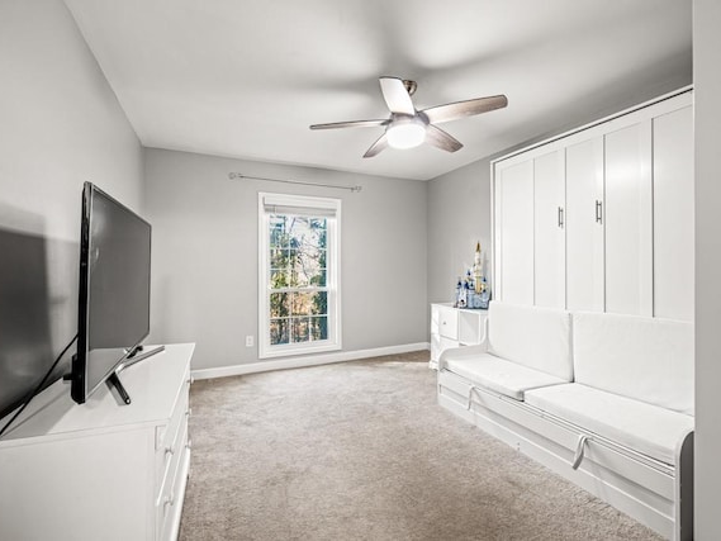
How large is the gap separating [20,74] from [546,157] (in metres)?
3.31

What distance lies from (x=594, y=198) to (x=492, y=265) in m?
1.48

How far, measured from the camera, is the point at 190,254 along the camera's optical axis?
158 inches

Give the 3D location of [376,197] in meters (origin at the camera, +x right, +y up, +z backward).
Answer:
(0.23, 1.01, -4.99)

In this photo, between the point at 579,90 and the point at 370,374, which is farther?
the point at 370,374

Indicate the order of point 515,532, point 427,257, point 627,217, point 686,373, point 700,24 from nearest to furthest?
point 700,24 < point 515,532 < point 686,373 < point 627,217 < point 427,257

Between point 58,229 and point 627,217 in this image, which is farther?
point 627,217

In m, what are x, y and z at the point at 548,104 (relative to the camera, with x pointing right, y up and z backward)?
(1.48, 1.31, -2.83)

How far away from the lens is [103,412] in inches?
48.8

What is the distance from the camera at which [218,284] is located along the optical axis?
412cm

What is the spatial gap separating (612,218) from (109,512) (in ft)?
10.4

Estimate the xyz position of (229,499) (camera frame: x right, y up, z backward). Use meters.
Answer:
(-0.69, -1.21, -1.93)

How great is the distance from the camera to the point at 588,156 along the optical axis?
2.72 meters

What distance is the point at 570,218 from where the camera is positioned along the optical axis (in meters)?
2.87

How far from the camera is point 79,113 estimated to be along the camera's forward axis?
1952 mm

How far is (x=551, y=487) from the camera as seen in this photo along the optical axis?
6.53ft

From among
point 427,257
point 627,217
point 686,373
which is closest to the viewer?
point 686,373

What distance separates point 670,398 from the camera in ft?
6.62

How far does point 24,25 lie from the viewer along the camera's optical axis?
1.41m

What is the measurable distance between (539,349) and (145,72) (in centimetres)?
343

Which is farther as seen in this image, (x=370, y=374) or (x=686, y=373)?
(x=370, y=374)

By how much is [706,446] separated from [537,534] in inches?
32.9

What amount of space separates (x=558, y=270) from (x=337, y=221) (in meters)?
2.69
